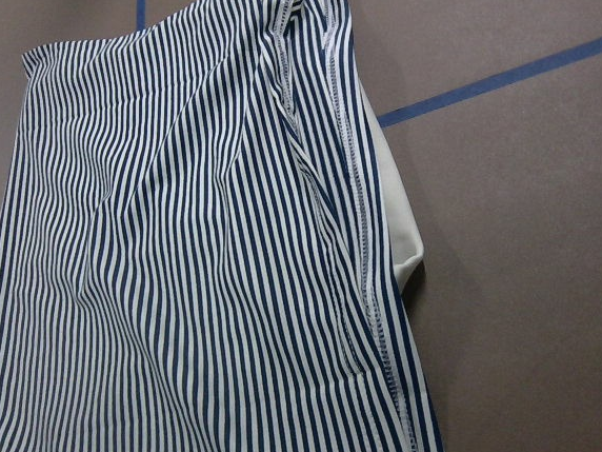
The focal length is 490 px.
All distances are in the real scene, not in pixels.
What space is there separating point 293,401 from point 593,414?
0.484ft

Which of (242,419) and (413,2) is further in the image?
(413,2)

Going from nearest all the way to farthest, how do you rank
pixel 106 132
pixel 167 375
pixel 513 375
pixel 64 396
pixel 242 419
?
1. pixel 513 375
2. pixel 242 419
3. pixel 167 375
4. pixel 64 396
5. pixel 106 132

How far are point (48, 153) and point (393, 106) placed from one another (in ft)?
1.00

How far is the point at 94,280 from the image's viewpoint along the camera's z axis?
1.141 feet

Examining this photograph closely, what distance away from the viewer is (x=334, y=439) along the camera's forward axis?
25.3 centimetres

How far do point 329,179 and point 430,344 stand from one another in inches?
4.57

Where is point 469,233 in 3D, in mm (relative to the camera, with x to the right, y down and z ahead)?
(94, 4, 269)

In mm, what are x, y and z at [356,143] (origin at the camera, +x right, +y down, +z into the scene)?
(35, -51, 304)

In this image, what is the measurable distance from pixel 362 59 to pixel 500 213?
150 mm

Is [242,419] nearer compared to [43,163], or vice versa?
[242,419]

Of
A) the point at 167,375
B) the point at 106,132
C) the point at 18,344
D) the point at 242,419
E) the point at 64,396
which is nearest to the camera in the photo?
the point at 242,419

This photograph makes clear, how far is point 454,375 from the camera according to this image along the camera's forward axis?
9.66 inches

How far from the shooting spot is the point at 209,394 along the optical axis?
0.29 meters

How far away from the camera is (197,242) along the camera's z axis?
1.095 feet

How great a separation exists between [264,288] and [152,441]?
11.4cm

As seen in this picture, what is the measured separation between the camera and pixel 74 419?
0.32 m

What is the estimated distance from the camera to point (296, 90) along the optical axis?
0.34 m

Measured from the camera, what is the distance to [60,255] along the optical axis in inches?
14.99

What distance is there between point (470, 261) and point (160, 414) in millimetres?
205

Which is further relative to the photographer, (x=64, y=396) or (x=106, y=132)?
(x=106, y=132)

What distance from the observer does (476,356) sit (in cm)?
24.5

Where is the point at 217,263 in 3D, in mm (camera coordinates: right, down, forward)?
(-55, 25, 321)
